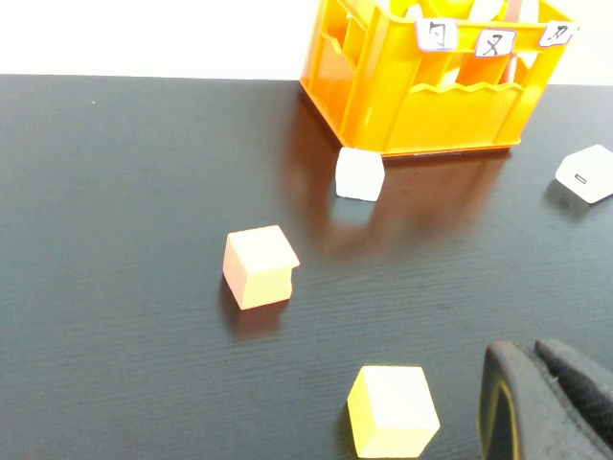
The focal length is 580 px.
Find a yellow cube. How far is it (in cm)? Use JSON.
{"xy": [393, 414], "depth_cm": 31.1}
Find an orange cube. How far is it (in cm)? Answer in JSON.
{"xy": [261, 259], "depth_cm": 37.7}
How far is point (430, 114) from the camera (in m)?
0.541
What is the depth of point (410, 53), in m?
0.478
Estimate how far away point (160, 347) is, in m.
0.357
